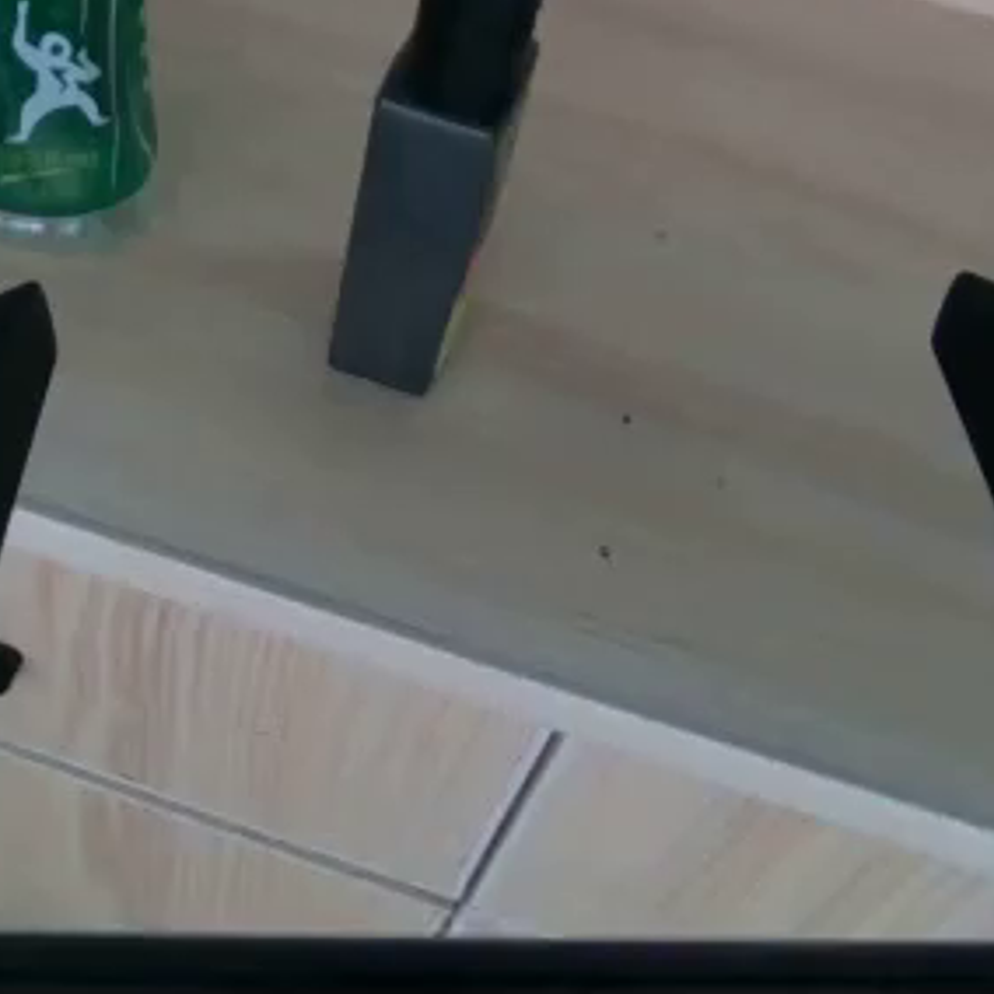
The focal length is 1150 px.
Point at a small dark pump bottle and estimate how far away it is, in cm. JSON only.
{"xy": [449, 96], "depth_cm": 29.8}
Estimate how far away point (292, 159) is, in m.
0.45
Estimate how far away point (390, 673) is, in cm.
32.3
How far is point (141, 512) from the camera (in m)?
0.32
